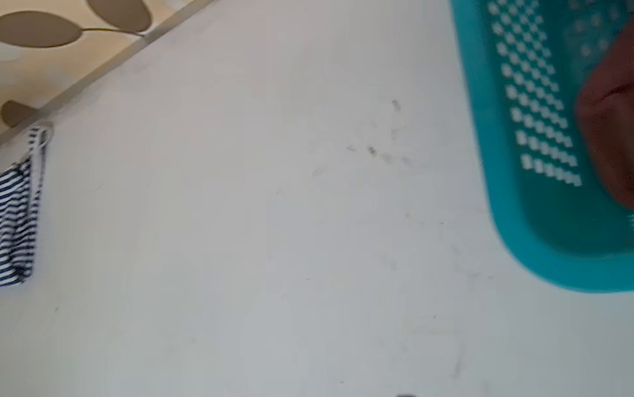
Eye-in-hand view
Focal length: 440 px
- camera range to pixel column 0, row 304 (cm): 65.6
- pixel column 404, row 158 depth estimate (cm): 32.2
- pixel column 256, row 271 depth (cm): 38.8
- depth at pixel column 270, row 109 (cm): 40.4
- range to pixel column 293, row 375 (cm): 35.2
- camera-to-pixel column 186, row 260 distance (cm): 43.9
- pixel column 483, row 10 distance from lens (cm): 19.6
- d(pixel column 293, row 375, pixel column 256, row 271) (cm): 8.6
